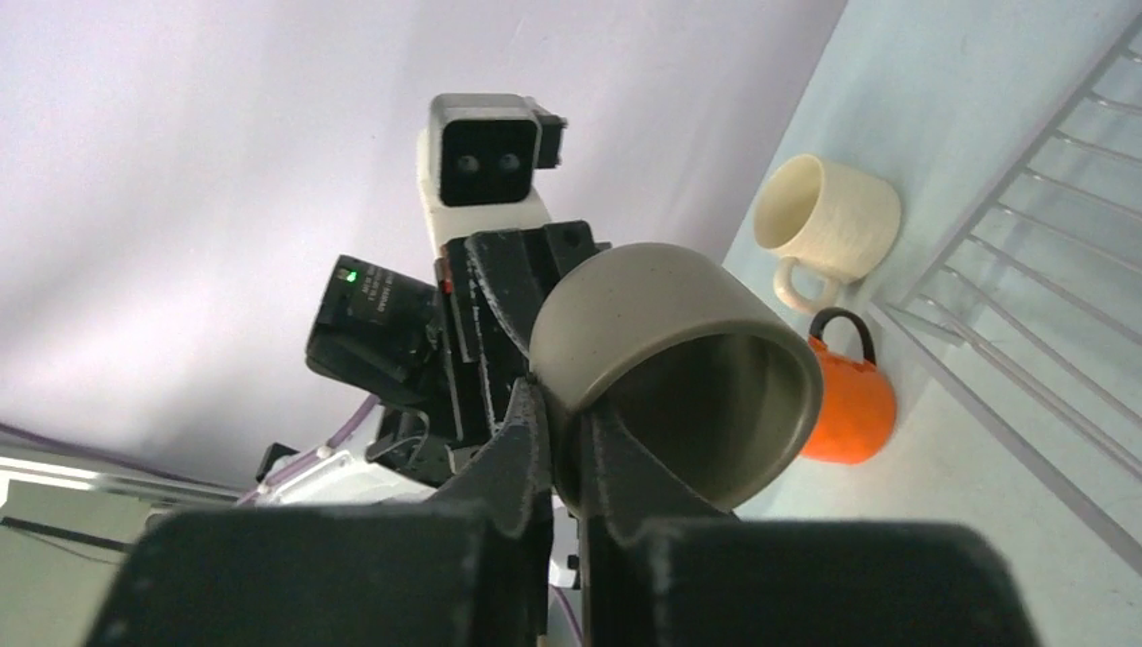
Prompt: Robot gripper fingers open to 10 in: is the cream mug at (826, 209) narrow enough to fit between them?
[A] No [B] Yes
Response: [B]

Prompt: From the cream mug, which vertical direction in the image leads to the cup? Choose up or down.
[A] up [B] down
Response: [B]

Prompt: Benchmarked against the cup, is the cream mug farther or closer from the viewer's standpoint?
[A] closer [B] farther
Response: [B]

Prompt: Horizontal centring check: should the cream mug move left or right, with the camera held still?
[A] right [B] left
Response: [B]

